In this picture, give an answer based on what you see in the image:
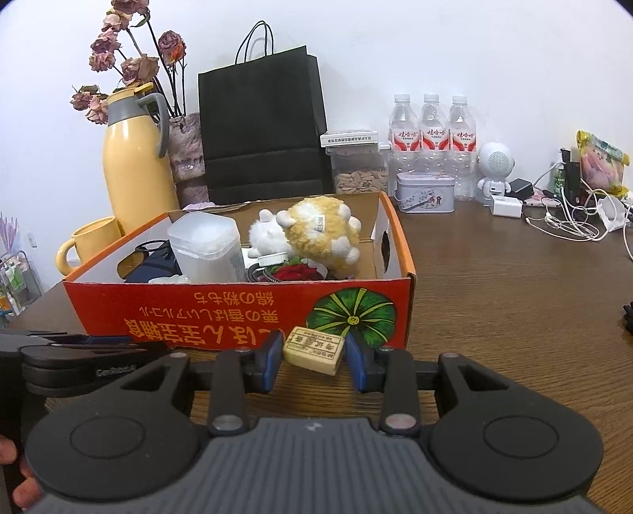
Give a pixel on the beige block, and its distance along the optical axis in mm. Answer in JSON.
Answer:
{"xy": [313, 350], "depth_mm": 132}

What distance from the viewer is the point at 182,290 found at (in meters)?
0.19

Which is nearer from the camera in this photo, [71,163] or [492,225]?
[492,225]

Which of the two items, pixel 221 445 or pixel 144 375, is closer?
pixel 221 445

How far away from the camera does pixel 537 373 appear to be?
0.16m

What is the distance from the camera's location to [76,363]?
10.4 cm

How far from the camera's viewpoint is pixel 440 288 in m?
0.28

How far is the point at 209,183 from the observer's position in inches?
23.04

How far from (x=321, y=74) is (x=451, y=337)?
57.7cm

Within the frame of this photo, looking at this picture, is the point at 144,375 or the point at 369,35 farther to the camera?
the point at 369,35

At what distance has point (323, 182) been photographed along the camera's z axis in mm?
535

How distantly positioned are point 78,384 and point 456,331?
265 mm

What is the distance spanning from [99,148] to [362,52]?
2.732 feet

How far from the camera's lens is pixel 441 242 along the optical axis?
1.250ft

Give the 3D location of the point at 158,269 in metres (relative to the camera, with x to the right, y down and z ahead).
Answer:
(-0.177, 0.006, 0.300)

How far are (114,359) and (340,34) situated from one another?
67.2 centimetres

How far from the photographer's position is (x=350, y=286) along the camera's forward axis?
6.82 inches

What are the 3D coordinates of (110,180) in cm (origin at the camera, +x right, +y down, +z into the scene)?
(-37.7, -15.5, 43.4)
